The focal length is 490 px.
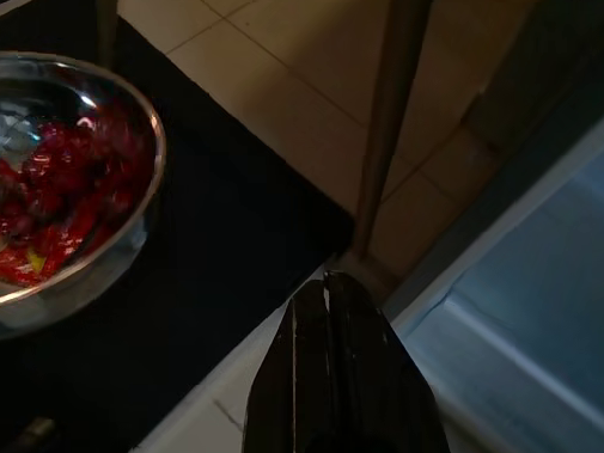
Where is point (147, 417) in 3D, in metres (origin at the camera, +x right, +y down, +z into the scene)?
(-0.225, 0.278, 0.707)

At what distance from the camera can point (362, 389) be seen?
74 millimetres

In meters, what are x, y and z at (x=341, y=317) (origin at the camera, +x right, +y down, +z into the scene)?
(0.007, 0.016, 0.087)

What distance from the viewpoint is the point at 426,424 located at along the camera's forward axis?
0.071 meters

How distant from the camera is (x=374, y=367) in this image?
0.254 ft

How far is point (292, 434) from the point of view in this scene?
0.227ft

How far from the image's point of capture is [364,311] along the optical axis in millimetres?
89

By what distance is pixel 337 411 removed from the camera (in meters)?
0.074

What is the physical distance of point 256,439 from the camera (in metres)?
0.070

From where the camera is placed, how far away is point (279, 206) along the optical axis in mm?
870

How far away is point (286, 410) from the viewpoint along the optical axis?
0.238ft
